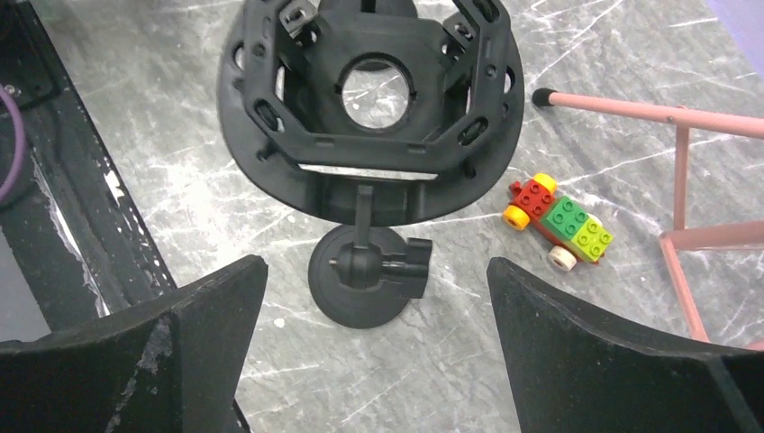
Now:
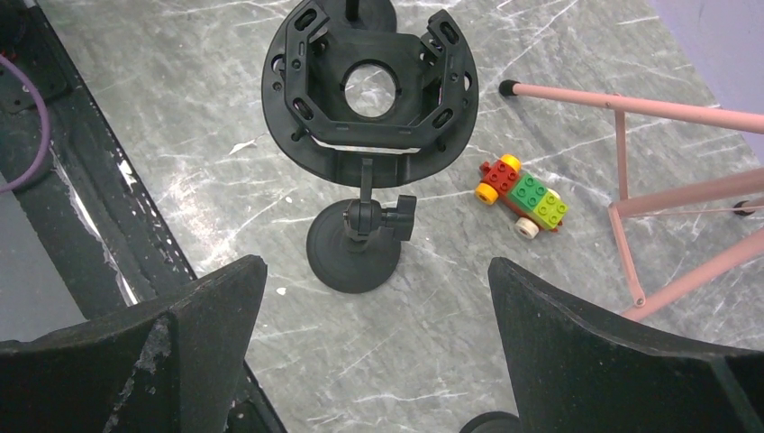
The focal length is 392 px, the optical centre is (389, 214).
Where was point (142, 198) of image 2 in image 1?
[130, 213]
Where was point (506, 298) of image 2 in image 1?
on the gripper
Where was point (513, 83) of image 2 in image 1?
[550, 92]
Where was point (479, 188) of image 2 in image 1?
[508, 212]
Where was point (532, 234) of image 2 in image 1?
[568, 266]
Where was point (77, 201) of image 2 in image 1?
[58, 215]
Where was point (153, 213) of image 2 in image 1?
[141, 230]
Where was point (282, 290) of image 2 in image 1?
[280, 322]
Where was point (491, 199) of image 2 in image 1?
[521, 224]
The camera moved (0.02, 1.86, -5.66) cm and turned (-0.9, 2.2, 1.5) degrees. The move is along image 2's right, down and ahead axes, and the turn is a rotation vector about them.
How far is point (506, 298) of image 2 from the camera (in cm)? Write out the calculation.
Same point in image 1: it moves with the camera, so can't triangulate
Depth ≈ 12.5 cm
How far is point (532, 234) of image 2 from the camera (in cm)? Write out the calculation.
Same point in image 1: (568, 266)
Lens distortion: small
Corrected for the turn = (568, 266) rotated by (0.9, -2.2, -1.5) degrees = (551, 255)
Shift in y = 255 − 234 = 21 px
Pixels from centre = 255 − 214 = 41 px
Depth = (focal length × move down − pixels from centre × move ahead) ÷ shift = (392 × 1.86 − 41 × (-5.66)) ÷ 21 = (729.12 − (-232.06)) ÷ 21 = 961.18 ÷ 21 = 45.8 cm
